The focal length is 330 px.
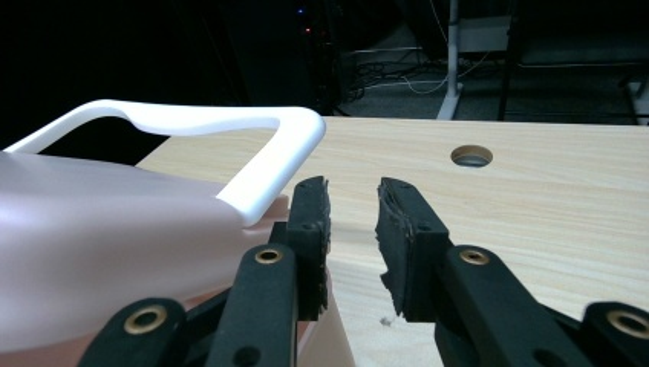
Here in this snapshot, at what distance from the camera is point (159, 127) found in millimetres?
207

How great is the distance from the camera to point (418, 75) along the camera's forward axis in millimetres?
1971

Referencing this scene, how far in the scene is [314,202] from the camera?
0.087m

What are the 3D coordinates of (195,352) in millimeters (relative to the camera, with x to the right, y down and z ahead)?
(-22, 29, 57)

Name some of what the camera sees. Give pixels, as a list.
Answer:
- lid [98, 245]

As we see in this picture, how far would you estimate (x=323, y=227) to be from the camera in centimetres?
7.7

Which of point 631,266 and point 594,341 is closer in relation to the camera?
point 594,341

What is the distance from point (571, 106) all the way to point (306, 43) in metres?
1.239

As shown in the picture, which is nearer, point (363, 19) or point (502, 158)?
point (502, 158)

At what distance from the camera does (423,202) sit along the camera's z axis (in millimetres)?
89

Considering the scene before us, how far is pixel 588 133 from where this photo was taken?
1.337 feet

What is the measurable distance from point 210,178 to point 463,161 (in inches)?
14.32

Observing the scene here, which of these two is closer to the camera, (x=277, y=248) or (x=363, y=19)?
(x=277, y=248)

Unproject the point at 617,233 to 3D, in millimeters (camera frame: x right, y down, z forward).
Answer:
(268, 46, 301)

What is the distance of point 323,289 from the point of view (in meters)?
0.076

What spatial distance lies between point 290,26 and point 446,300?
159.2 centimetres

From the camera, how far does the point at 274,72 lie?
62.05 inches

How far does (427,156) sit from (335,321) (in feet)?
0.990
